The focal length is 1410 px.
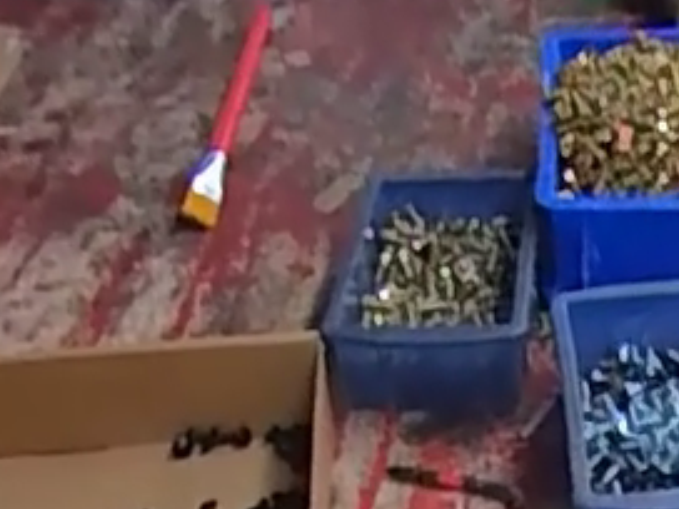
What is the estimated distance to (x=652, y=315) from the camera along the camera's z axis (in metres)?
0.645

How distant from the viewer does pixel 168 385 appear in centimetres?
65.0

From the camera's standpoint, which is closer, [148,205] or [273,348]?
[273,348]

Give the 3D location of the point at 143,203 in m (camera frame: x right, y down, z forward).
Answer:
(-0.118, -0.031, 0.866)

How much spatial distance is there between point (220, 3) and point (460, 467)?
552 millimetres

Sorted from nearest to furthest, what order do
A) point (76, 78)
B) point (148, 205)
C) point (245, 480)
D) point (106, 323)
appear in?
point (245, 480) → point (106, 323) → point (148, 205) → point (76, 78)

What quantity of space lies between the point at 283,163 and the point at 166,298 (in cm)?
14.5

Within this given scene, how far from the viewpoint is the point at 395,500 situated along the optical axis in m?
0.627

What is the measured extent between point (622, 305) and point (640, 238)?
0.157 ft

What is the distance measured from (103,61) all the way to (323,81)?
0.174 meters

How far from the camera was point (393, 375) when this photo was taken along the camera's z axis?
0.668m

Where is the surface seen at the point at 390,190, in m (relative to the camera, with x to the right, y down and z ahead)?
(0.028, -0.034, 0.765)

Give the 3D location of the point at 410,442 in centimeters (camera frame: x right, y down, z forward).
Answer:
(3.4, 8.9, 65.9)

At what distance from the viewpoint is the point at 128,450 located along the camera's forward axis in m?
0.672

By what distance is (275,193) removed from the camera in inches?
34.05

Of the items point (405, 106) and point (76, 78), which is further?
point (76, 78)

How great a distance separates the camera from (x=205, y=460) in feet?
2.154

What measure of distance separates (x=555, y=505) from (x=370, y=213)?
0.691 feet

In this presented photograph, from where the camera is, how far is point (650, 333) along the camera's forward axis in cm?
64.6

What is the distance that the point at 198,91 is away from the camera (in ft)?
3.200

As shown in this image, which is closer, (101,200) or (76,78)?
(101,200)

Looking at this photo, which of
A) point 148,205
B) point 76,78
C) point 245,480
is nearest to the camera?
point 245,480

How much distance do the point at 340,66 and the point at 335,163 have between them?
16.2 cm
